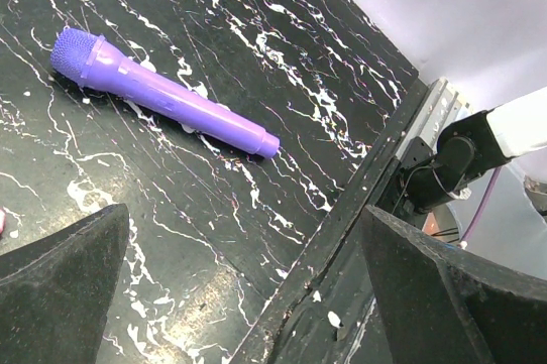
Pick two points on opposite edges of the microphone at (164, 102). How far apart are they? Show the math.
True span ≈ 21.2 cm
Opposite edges: (57, 41), (254, 154)
Span in pixels = √((254 − 57)² + (154 − 41)²) = 227 px
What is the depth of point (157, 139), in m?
0.389
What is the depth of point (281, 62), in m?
0.525
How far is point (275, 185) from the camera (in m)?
0.436
